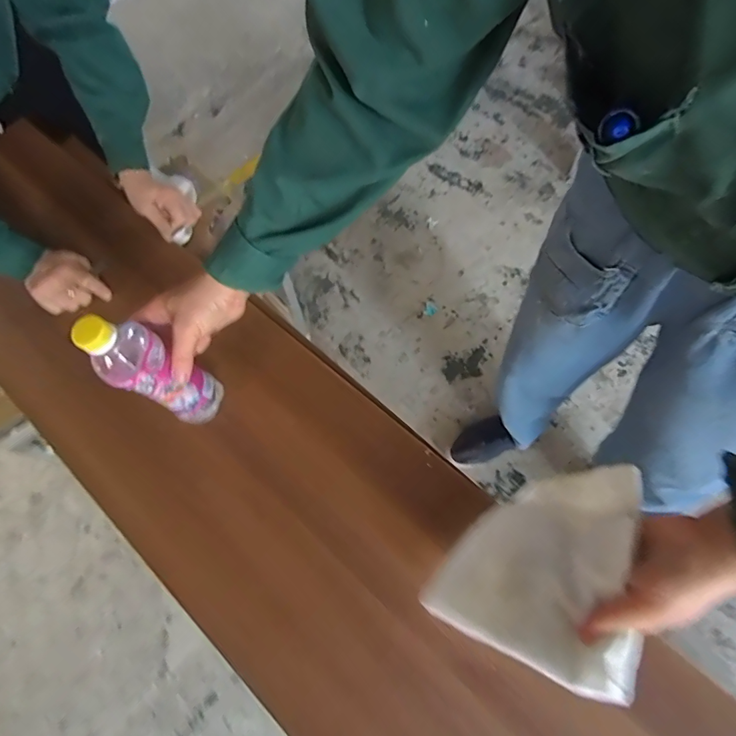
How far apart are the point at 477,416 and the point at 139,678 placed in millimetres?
1001

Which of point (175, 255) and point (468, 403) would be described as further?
point (468, 403)

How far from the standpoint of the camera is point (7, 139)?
0.813m

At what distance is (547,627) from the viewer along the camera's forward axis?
35.7 cm

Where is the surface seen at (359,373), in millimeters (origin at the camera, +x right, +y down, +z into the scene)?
(-24, 14, 1270)

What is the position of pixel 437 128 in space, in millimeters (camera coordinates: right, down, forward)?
(53, -182, 338)

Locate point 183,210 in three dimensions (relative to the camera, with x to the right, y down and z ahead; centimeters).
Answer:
(-28.1, -24.0, 67.7)

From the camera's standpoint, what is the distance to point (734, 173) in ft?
0.788

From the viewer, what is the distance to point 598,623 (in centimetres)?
34.0

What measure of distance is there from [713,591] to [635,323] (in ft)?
1.067

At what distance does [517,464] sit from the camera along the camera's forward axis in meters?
1.151

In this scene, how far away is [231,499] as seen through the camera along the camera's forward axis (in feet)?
2.084

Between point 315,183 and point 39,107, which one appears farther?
point 39,107

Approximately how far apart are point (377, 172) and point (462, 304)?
1031 millimetres

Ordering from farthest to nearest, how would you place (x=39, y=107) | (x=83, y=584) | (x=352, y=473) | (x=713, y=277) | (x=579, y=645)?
(x=83, y=584)
(x=39, y=107)
(x=352, y=473)
(x=713, y=277)
(x=579, y=645)

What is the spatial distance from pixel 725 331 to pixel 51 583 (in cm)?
136.8

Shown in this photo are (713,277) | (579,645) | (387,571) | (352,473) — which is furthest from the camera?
(352,473)

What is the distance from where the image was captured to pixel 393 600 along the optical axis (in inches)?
22.77

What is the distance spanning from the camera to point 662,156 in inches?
10.18

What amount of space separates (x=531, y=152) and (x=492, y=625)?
5.276 feet

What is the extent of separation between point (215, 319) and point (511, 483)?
2.981 ft

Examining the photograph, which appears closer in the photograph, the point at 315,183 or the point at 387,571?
the point at 315,183

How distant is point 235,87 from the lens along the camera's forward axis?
73.13 inches
